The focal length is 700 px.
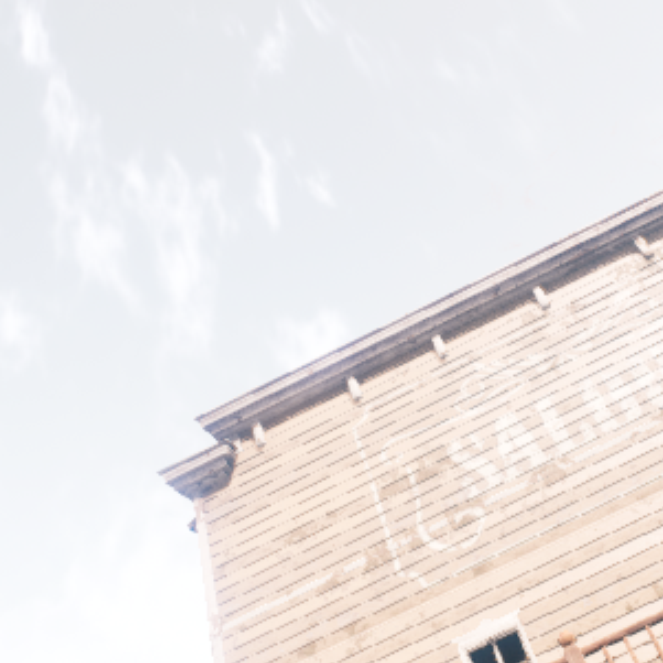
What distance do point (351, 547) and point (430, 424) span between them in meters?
2.36

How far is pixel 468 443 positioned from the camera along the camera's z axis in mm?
11096

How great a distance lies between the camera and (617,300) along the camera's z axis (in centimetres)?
1142

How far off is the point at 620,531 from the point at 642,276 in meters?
4.59

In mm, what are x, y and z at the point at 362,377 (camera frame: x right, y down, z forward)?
(604, 868, 12835)

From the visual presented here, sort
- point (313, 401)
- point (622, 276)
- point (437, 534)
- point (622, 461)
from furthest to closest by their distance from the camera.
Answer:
point (313, 401) → point (622, 276) → point (437, 534) → point (622, 461)

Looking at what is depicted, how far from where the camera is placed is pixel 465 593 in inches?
382

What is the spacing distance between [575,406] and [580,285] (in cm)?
245

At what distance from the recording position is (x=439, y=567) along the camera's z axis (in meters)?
10.1

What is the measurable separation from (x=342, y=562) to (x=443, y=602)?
5.95 feet

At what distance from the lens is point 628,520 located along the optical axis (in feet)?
30.3

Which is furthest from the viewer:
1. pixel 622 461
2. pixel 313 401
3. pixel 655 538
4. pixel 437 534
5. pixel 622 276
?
pixel 313 401

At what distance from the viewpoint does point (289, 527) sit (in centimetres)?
1165

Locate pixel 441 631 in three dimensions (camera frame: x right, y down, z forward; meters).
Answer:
(1.55, 4.22, 9.56)

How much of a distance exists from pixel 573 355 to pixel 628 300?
1.40 meters

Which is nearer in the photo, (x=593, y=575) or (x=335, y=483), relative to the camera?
(x=593, y=575)

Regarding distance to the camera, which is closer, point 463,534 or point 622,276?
point 463,534

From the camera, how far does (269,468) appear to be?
12.5m

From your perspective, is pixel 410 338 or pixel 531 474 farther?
pixel 410 338

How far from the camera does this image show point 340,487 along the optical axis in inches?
460

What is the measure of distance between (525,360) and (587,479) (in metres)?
2.45

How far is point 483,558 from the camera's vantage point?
987 centimetres

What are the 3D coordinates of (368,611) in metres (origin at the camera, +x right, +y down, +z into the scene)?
(0.57, 4.13, 10.20)
